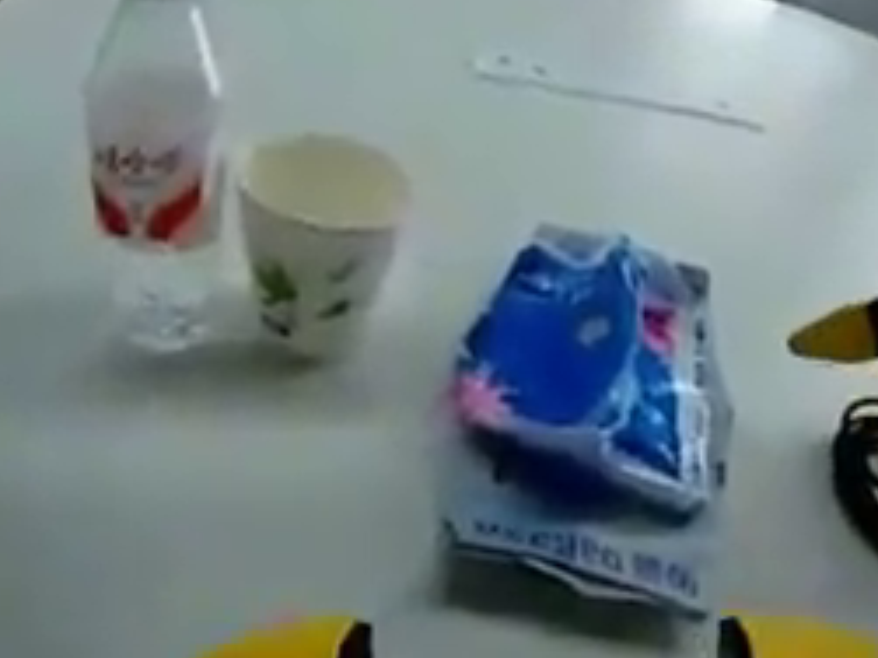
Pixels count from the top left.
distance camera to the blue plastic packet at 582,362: 32.3cm
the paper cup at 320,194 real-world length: 9.2cm
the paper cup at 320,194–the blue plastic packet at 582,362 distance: 13.3cm
